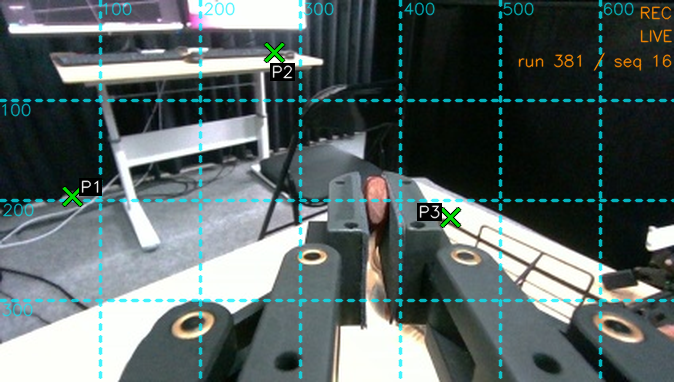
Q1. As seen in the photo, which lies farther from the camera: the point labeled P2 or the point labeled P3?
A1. the point labeled P2

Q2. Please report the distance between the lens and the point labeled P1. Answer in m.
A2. 1.77 m

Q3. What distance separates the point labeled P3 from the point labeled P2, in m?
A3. 1.30 m

